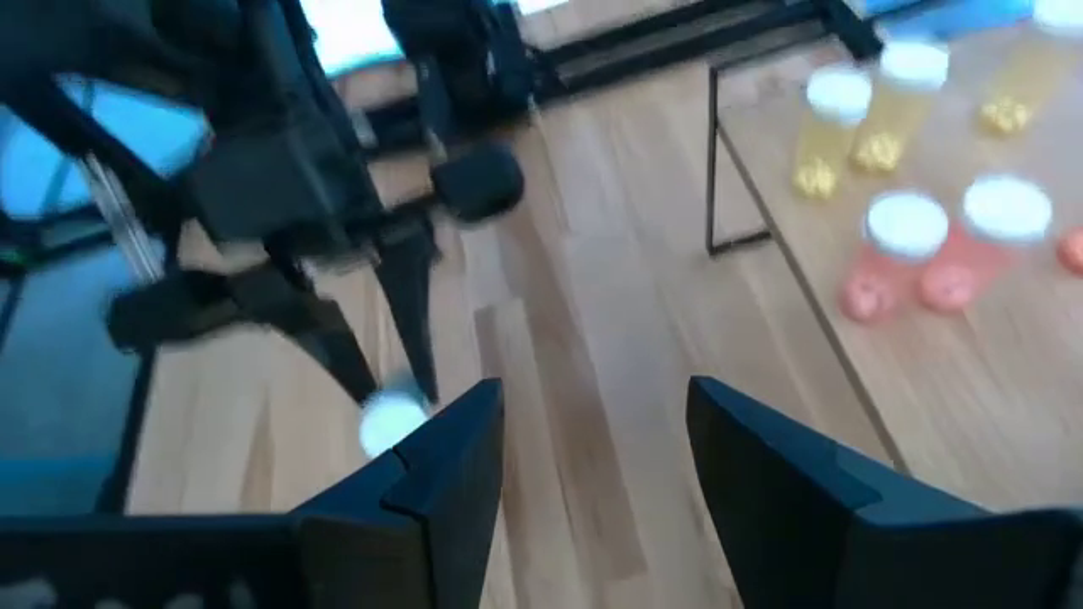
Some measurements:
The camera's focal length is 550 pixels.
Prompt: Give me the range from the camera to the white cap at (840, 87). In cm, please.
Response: around 24.1 centimetres

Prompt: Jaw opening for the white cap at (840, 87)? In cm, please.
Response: around 2.7 centimetres

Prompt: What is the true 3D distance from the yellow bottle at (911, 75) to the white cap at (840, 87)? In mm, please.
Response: around 31 millimetres

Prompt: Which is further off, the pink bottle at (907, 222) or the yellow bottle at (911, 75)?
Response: the yellow bottle

